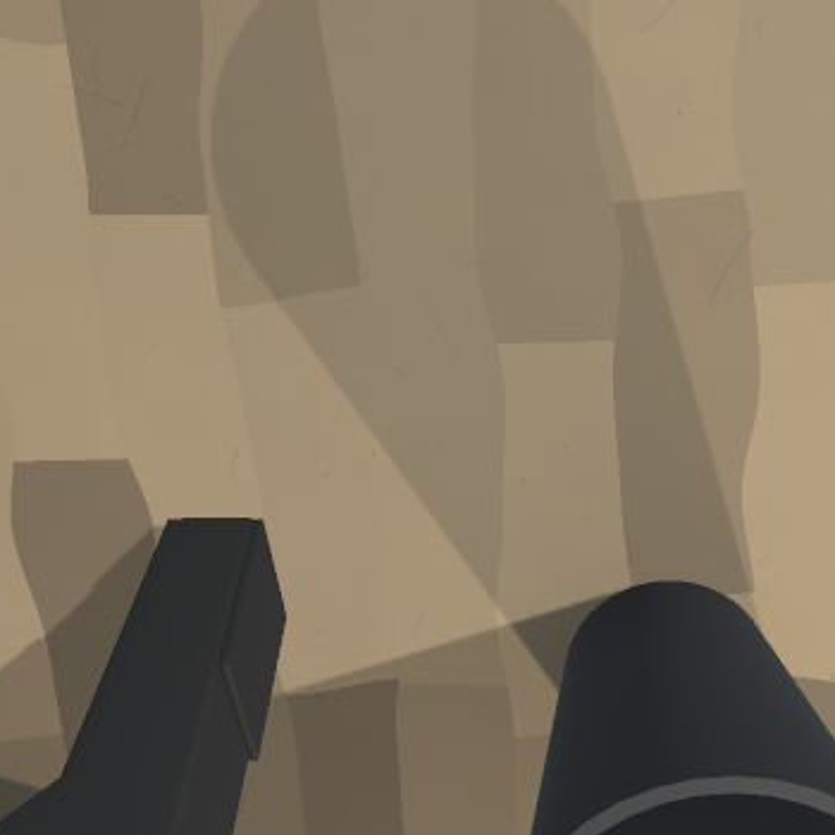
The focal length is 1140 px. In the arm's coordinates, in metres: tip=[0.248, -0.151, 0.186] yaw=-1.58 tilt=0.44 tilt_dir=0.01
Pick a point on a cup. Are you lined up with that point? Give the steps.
Cup: pixel (695, 728)
Going straight down, the gripper lands at: (588, 304)
Gap right in the picture ≈ 0.016 m
Gap up in the picture ≈ -0.058 m
Picture right, in the arm's axes = (cos(yaw), sin(yaw)) = (cos(-1.58), sin(-1.58)) = (-0.009, -1.000)
Picture up, in the arm's axes = (-sin(yaw), cos(yaw)) = (1.000, -0.009)
Move = gap right · picture right + gap up · picture up = 0.016 · (-0.009, -1.000) + (-0.058) · (1.000, -0.009) = (-0.058, -0.015) m
Target = tip + move = (0.248, -0.151) + (-0.058, -0.015) = (0.190, -0.166) m
Length of the move = √((-0.058)² + (-0.015)²) = 0.060 m
Lined up (within 0.02 m)? 0.060 ≥ 0.02, so no
